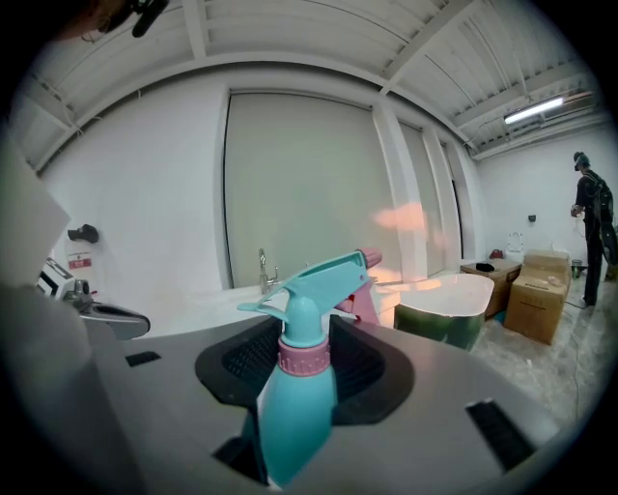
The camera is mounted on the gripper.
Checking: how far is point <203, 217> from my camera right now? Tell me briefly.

Looks like 75 centimeters.

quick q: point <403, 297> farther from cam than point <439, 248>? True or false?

False.

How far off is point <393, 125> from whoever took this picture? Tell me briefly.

Approximately 128 centimeters.

